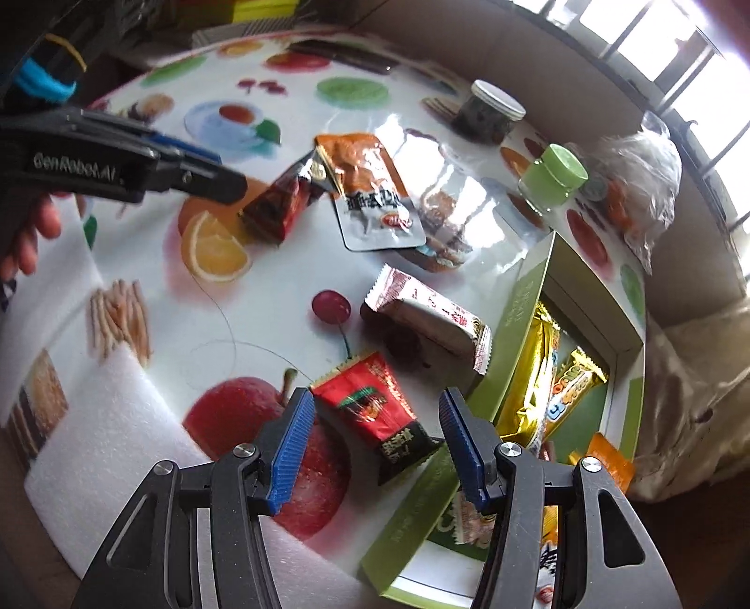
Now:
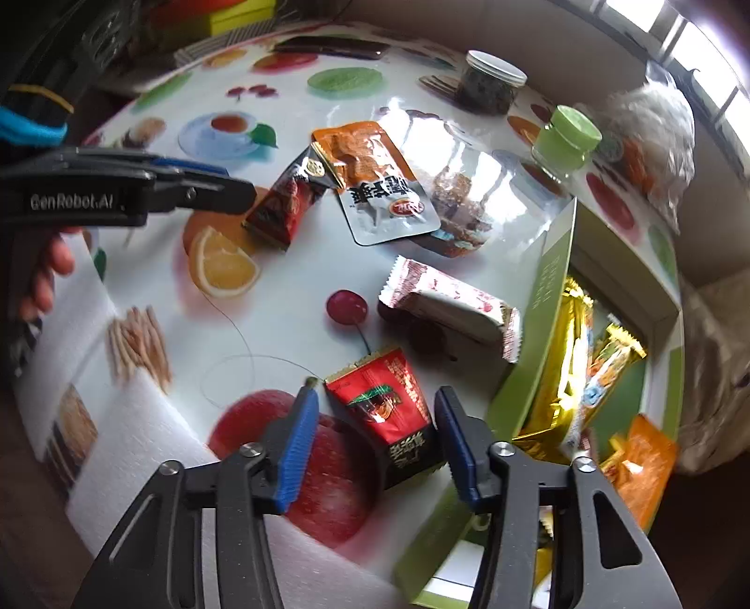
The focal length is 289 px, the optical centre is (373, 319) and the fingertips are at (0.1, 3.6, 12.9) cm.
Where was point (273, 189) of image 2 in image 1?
[275, 184]
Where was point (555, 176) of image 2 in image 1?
[537, 209]
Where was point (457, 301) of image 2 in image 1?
[436, 312]
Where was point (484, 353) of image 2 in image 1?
[455, 363]
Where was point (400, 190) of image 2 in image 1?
[392, 204]
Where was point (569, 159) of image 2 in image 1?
[553, 194]
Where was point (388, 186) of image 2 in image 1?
[381, 199]
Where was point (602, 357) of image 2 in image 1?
[565, 378]
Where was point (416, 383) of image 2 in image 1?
[397, 384]
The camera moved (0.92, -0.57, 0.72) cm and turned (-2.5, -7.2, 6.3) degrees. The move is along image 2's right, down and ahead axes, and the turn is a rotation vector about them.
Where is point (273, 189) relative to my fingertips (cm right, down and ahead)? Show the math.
Match in image 1: (275, 184)
Lens distortion: too large to triangulate
Estimated depth ≈ 14.0 cm
Right of the camera ≈ -5.5 cm
Down from the camera ≈ -7.1 cm
Offset = (right, down, depth) − fingertips = (-5.5, -7.1, 14.0) − (0.1, 3.6, 12.9) = (-5.6, -10.7, 1.1) cm
Is that point where the fingertips would close? no
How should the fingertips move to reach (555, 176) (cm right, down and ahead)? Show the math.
Match in image 1: (537, 209)
Lens distortion: too large to triangulate
Estimated depth ≈ 21.3 cm
Right of the camera ≈ 17.5 cm
Down from the camera ≈ -13.7 cm
Offset = (right, down, depth) − fingertips = (17.5, -13.7, 21.3) − (0.1, 3.6, 12.9) = (17.4, -17.3, 8.4) cm
Is that point where the fingertips would close? no
